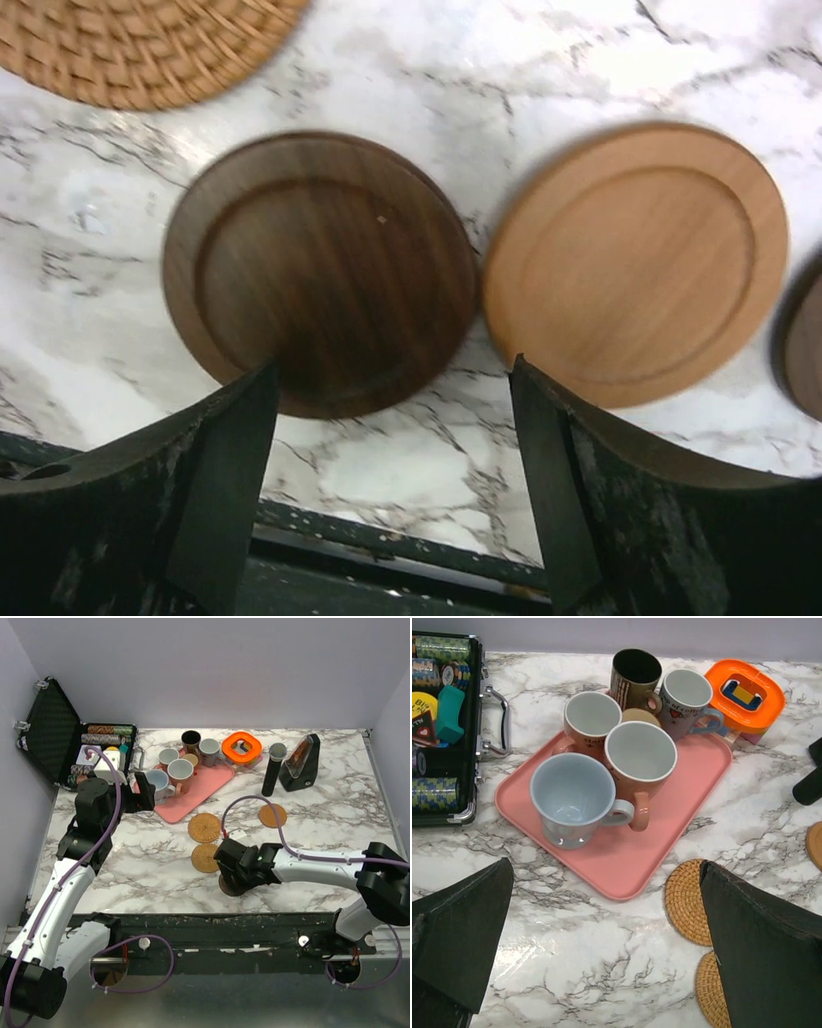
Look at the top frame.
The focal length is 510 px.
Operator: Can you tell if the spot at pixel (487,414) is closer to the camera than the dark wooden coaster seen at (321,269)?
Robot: Nope
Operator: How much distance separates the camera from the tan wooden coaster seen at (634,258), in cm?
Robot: 14.5 cm
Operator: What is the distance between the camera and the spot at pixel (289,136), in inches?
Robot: 5.0 in
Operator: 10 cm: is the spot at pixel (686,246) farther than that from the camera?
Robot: Yep
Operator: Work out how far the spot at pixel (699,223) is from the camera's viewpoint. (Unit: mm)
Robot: 141 mm
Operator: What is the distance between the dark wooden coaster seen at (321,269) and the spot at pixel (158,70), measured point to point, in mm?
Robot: 61 mm
